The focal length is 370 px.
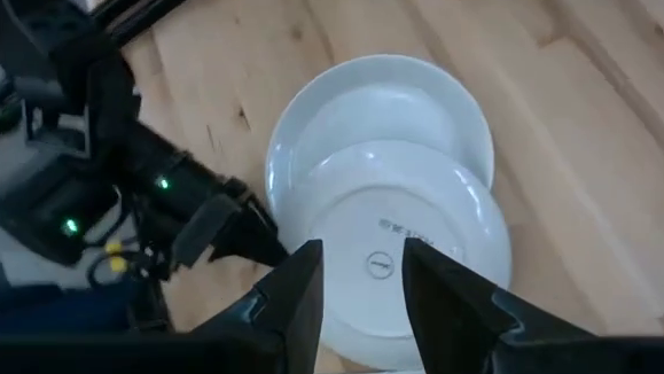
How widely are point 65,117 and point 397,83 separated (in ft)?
0.958

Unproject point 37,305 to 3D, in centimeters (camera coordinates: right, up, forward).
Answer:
(-56.9, -22.9, 70.8)

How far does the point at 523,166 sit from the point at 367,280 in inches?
7.02

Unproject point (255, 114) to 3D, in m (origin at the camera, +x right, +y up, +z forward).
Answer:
(-0.093, 0.088, 0.454)

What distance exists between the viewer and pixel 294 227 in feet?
1.193

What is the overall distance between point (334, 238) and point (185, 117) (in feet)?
0.912

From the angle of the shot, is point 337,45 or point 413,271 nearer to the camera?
point 413,271

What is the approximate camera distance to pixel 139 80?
53.3 centimetres

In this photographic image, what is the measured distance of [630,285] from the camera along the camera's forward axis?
0.300m

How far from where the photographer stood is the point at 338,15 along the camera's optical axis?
43.9 cm

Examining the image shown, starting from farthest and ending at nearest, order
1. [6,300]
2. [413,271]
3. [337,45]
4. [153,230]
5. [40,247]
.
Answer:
[6,300], [337,45], [153,230], [40,247], [413,271]

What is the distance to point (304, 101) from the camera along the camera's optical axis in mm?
409

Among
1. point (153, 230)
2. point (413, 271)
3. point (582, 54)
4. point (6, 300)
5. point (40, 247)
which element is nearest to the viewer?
point (413, 271)

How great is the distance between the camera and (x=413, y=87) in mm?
376

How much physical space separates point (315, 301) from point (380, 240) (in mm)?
259

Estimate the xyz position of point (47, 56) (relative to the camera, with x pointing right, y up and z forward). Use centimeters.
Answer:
(-18.2, 8.3, 23.8)

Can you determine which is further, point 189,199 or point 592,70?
point 592,70

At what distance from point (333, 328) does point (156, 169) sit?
0.215m

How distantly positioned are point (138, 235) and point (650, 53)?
47.2 centimetres

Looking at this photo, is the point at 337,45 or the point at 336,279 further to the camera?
the point at 337,45

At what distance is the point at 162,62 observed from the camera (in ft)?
1.718

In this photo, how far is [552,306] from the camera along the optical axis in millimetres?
315

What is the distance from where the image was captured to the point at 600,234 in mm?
313
